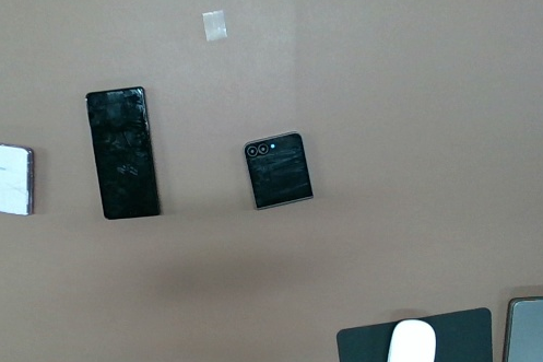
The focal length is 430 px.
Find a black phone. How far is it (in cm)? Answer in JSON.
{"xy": [117, 113], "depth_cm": 50.6}
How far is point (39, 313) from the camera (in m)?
0.587
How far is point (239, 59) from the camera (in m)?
0.492
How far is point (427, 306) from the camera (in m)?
0.567
